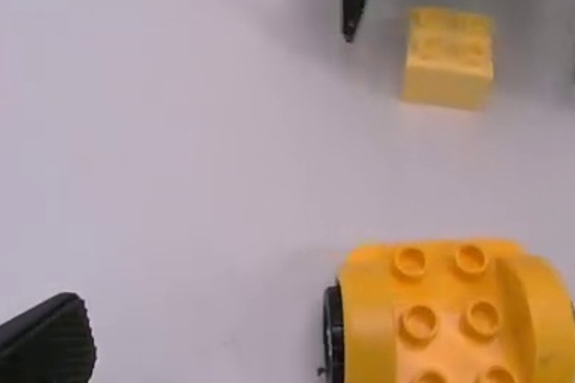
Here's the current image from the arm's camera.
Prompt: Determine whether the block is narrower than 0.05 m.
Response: Yes.

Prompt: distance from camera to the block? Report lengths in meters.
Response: 0.21 m.

